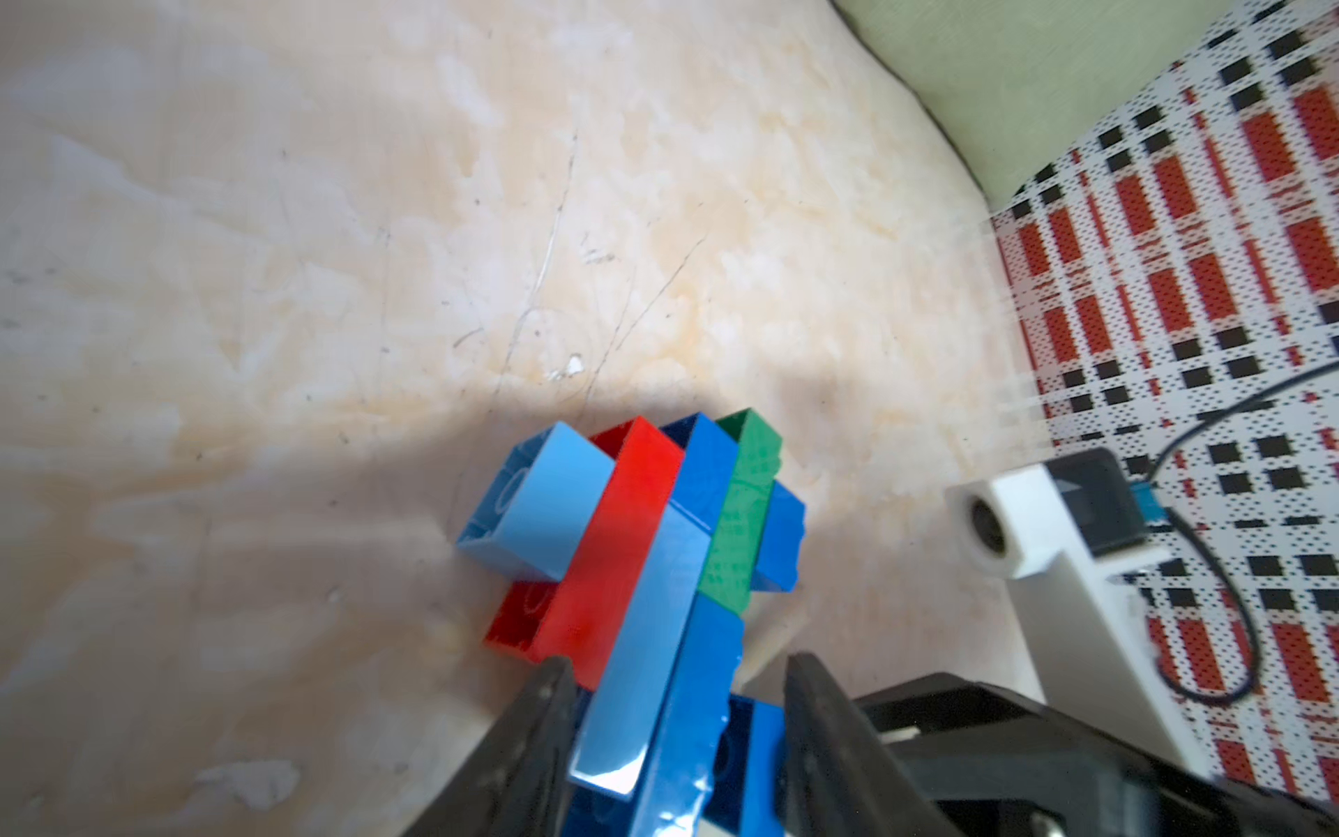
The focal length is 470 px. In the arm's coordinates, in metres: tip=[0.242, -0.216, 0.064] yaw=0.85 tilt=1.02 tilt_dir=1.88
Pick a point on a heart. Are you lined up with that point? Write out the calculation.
Heart: pixel (653, 550)
Going straight down, the gripper lands at: (614, 668)
Gap right in the picture ≈ 0.011 m
Gap up in the picture ≈ 0.026 m
Picture right, in the arm's axes = (cos(yaw), sin(yaw)) = (cos(0.85), sin(0.85)) = (0.660, 0.751)
Picture up, in the arm's axes = (-sin(yaw), cos(yaw)) = (-0.751, 0.660)
Move = gap right × picture right + gap up × picture up = 0.011 × (0.660, 0.751) + 0.026 × (-0.751, 0.660) = (-0.012, 0.025) m
Target = tip + move = (0.242, -0.216) + (-0.012, 0.025) = (0.230, -0.191) m
Length of the move = √((-0.012)² + 0.025²) = 0.028 m
Lined up (within 0.02 m)? 0.028 ≥ 0.02, so no
